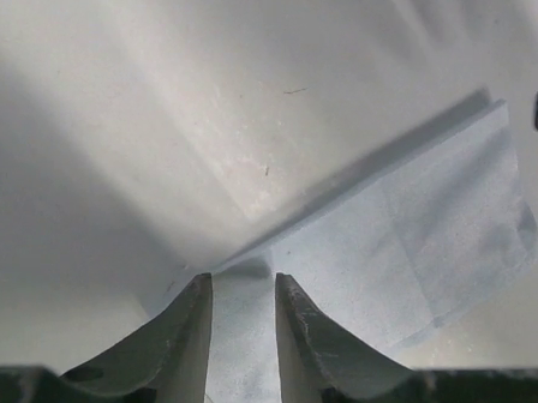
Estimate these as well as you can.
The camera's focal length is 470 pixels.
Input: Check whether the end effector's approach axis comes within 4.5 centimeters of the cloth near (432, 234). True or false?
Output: false
